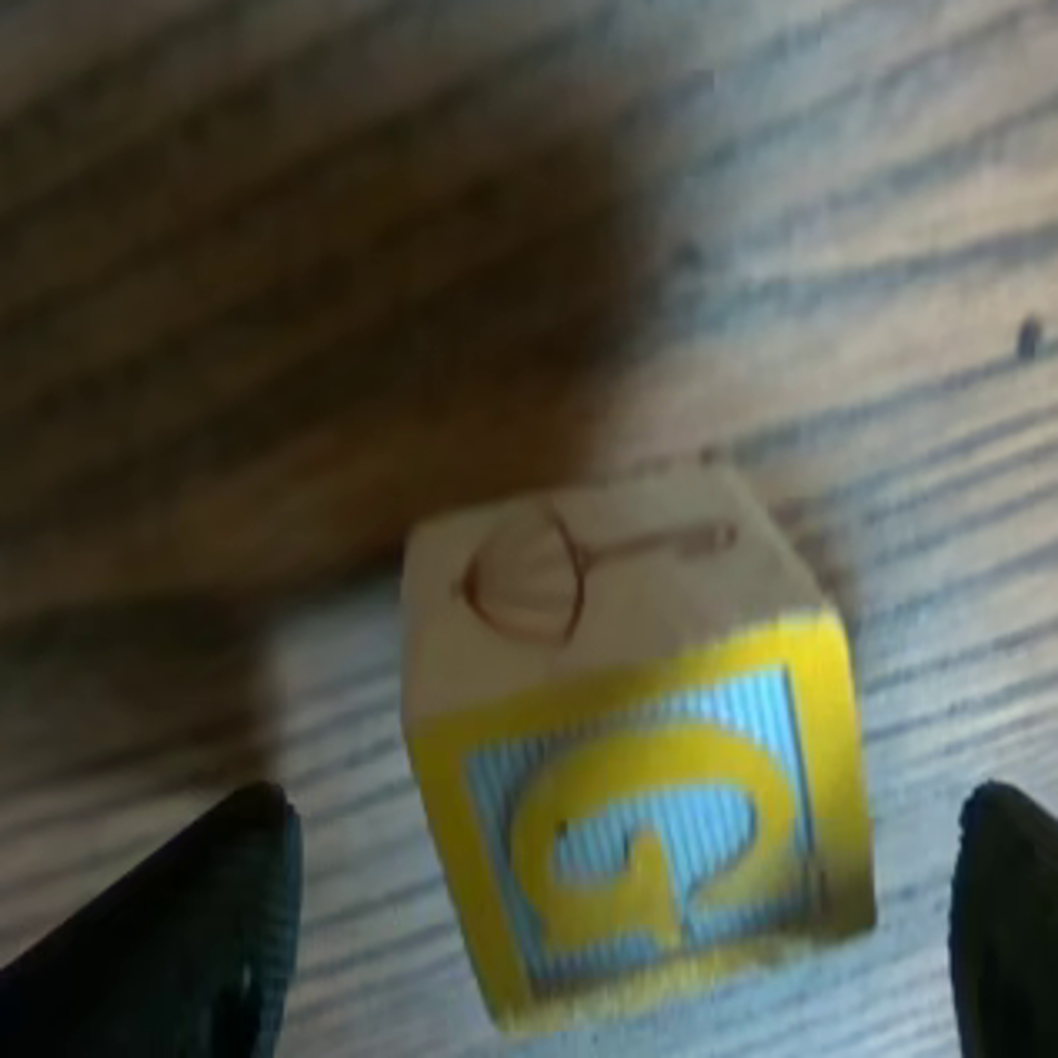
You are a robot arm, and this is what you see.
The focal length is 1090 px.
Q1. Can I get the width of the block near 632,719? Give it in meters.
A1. approximately 0.029m

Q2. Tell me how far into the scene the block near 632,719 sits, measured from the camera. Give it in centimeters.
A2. approximately 7.0cm

